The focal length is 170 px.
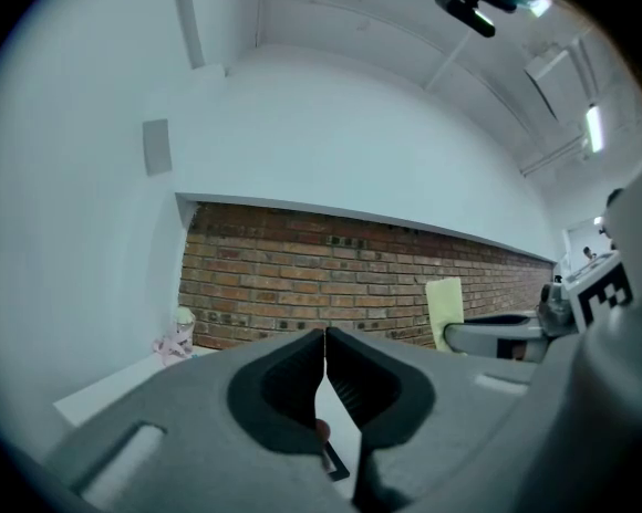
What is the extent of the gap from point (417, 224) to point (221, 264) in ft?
3.288

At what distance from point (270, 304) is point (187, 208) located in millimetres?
610

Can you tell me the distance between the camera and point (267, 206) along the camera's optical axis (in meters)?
0.705

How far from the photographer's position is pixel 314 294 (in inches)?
30.06

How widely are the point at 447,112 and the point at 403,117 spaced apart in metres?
0.922

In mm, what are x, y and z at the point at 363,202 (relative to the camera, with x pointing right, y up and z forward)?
(193, 243, 719)

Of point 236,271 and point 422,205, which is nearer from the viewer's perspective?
point 236,271

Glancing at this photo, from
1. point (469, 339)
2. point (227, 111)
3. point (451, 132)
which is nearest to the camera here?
point (469, 339)

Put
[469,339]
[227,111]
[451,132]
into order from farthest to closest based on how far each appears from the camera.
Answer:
[451,132] → [227,111] → [469,339]

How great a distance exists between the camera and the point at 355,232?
0.858 metres

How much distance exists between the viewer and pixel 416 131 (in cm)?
91.8

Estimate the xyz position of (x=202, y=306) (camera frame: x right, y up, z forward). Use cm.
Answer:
(-53.4, -23.0, 65.2)

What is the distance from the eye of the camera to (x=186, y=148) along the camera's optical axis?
571 millimetres

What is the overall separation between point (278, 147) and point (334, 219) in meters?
0.444

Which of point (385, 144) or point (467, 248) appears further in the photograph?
point (467, 248)

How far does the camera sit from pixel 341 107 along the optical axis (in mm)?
799

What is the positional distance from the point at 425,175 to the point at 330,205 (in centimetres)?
67.7

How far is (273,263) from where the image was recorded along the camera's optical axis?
750 mm

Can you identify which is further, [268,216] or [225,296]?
[268,216]

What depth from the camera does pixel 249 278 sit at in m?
0.718

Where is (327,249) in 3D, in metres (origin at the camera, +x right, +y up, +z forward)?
(0.030, 0.035, 0.811)

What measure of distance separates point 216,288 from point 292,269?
35.9cm

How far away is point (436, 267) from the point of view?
94.0 cm
